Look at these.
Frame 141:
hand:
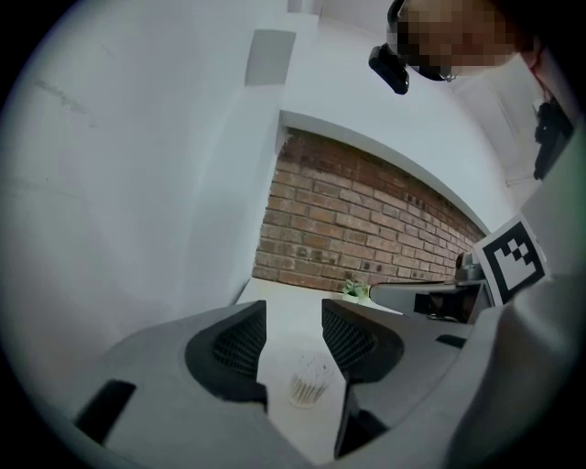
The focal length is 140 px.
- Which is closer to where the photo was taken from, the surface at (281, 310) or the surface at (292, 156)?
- The surface at (281, 310).
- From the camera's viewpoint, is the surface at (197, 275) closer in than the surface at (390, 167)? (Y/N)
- Y.
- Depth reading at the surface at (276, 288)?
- 51.4 cm.
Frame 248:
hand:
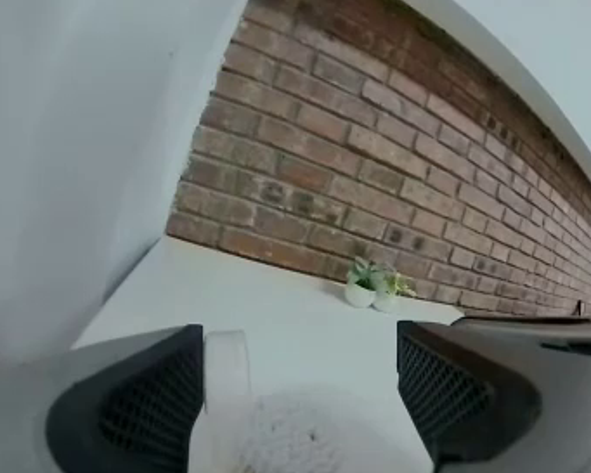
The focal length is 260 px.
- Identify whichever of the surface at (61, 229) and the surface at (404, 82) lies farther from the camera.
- The surface at (404, 82).
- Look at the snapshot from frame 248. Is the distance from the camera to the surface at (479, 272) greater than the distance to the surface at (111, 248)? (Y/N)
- Y.
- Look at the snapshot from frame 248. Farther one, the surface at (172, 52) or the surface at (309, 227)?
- The surface at (309, 227).
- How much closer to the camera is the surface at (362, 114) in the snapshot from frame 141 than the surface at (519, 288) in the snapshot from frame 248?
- 41.1 cm.
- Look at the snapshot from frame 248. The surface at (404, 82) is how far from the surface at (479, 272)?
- 63.2 cm.
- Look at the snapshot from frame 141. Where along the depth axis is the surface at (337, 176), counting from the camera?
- 58.5 cm.
